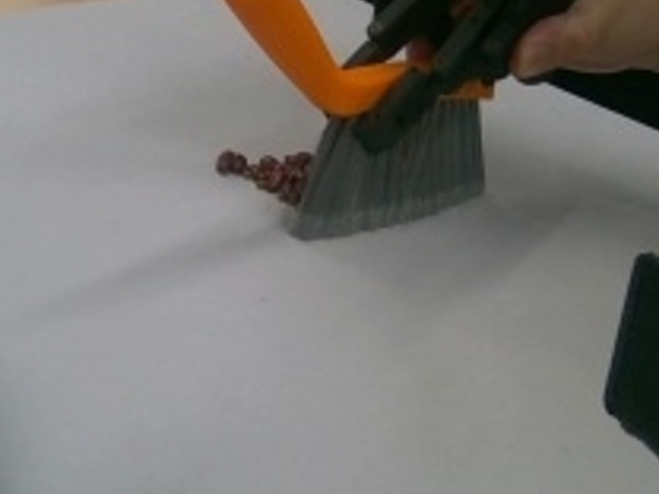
> Say the depth of the red beans @ [264, 172]. [centimetres] Roughly is fine.
36 centimetres
> Find the depth of the spot at [562, 378]. [centimetres] Roughly is fine.
31 centimetres
> What's the depth to the spot at [559, 470]? [centimetres] Roughly is fine.
26 centimetres
> What depth would a depth sensor at the camera report for the spot at [1, 128]? [centimetres] Roughly is fine.
32 centimetres
> What distance is the spot at [530, 277] from the camera at? [centimetres] Roughly is fine.
36 centimetres
> What is the depth value of the spot at [518, 131]? [centimetres] Roughly is fine.
52 centimetres
> What is the distance between the camera and the spot at [172, 372]? [centimetres] Roughly is fine.
24 centimetres
> i need the depth for the spot at [229, 55]
[centimetres] Roughly is fine.
49 centimetres
